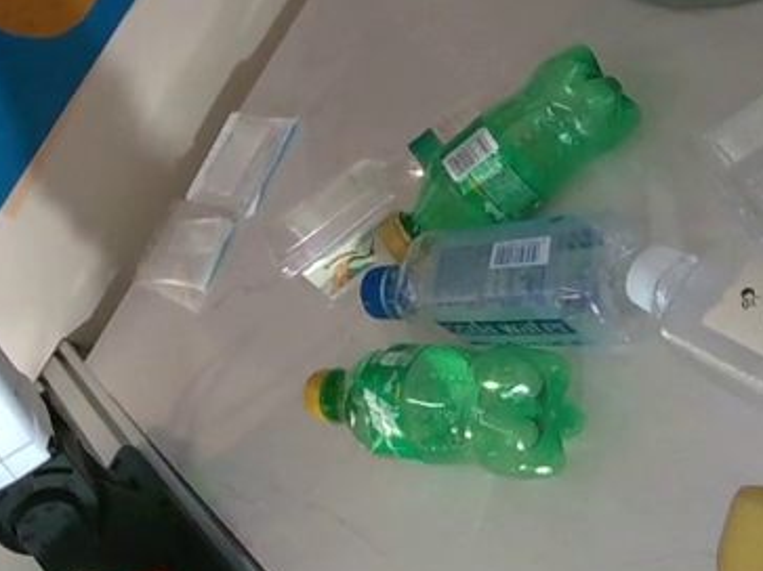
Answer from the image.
Query: How far would my fingertips travel in a straight line to get to the green bottle near (455, 408)? In meters, please. Leave out the unit.
Result: 0.311
Query: How far ahead of your fingertips is the blue-capped bottle near (524, 282), counting only the way the gripper faces? In meters, please. Leave out the unit.
Result: 0.275
Query: Where is the blue-capped bottle near (524, 282) left-right relative to the gripper fingers, and how far? In meters, please. Leave out the unit. Count right as positive.
Result: 0.104
